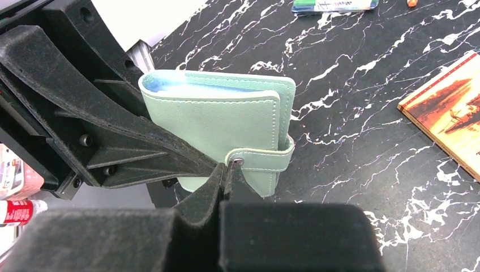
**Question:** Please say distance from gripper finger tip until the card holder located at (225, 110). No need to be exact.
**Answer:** about 0.04m

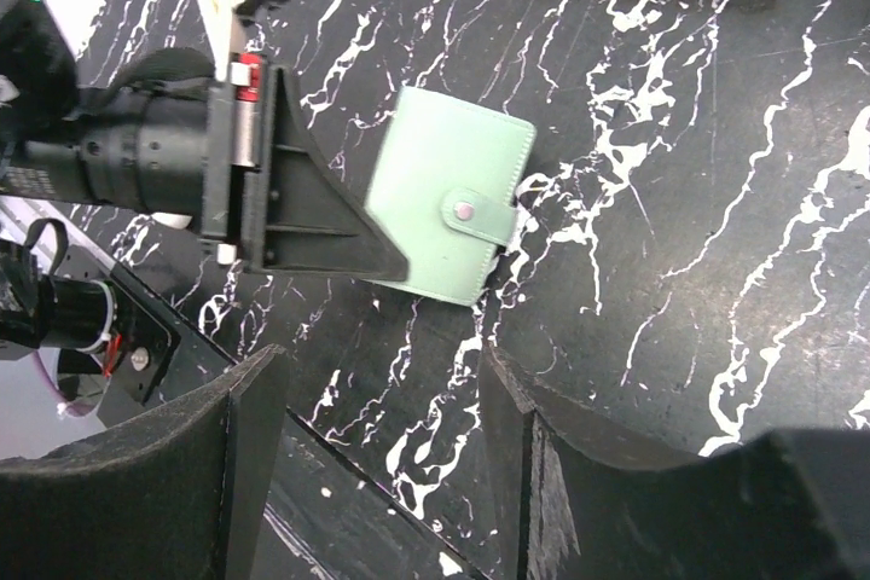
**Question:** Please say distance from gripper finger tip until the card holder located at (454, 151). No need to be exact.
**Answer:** about 0.16m

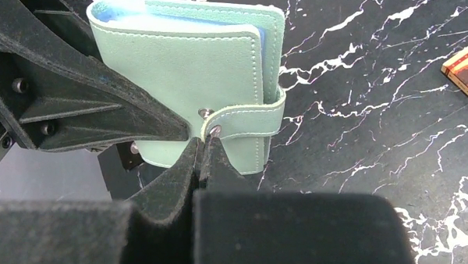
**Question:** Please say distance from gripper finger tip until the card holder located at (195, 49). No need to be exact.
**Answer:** about 0.04m

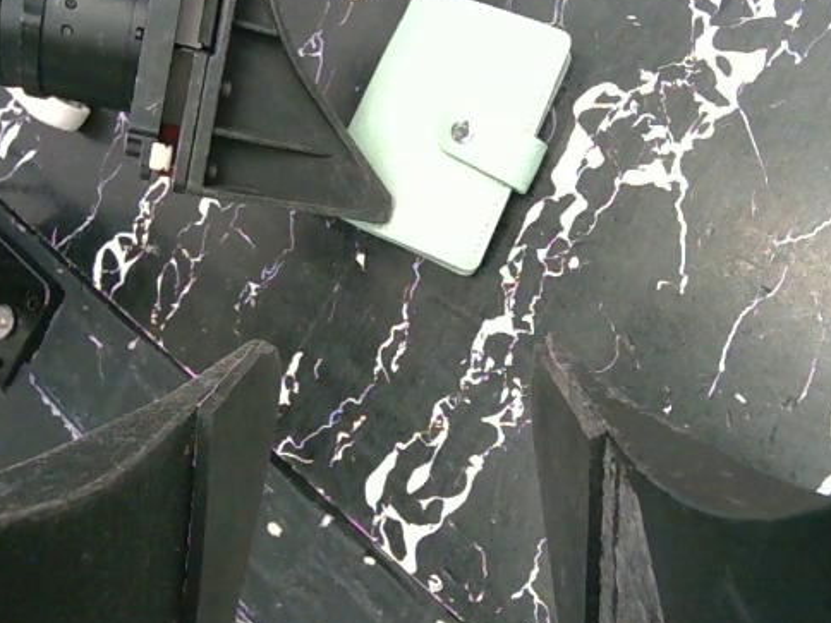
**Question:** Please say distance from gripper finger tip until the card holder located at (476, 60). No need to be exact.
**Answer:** about 0.19m

